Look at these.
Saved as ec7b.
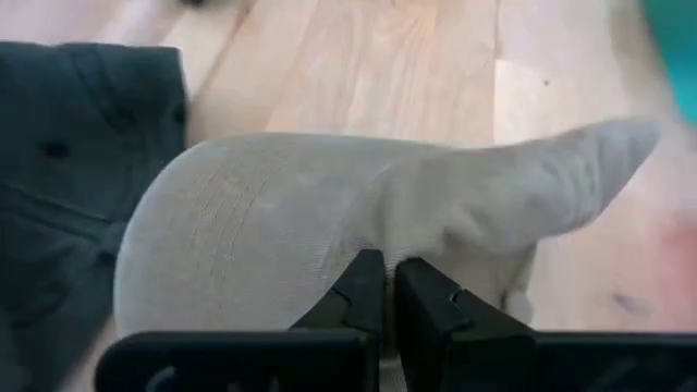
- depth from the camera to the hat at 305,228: 12.7cm
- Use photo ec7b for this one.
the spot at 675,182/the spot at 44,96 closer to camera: the spot at 44,96
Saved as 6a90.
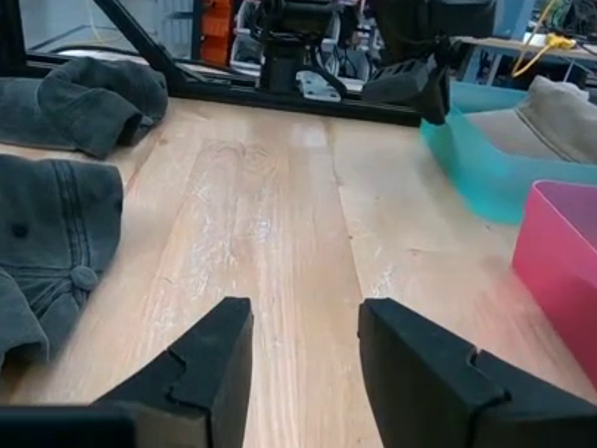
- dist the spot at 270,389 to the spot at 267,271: 10.4cm
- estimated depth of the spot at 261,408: 23.9cm
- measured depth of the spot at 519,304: 35.2cm
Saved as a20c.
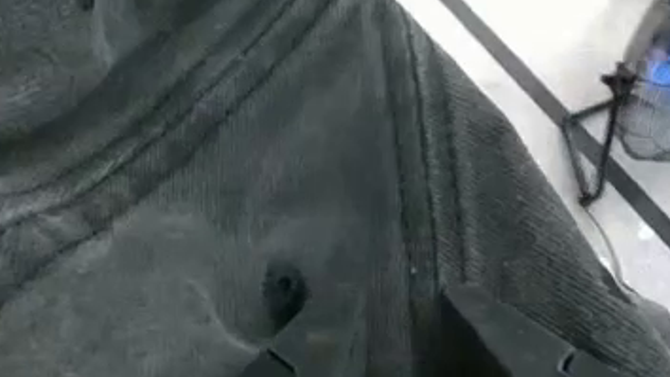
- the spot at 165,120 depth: 14.1cm
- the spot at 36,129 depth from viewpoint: 13.8cm
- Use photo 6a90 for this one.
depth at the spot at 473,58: 212.3cm
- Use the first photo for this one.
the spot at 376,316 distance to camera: 6.5cm
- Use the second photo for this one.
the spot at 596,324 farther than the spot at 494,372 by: 21.9cm
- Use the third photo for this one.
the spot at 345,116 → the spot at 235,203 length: 3.2cm
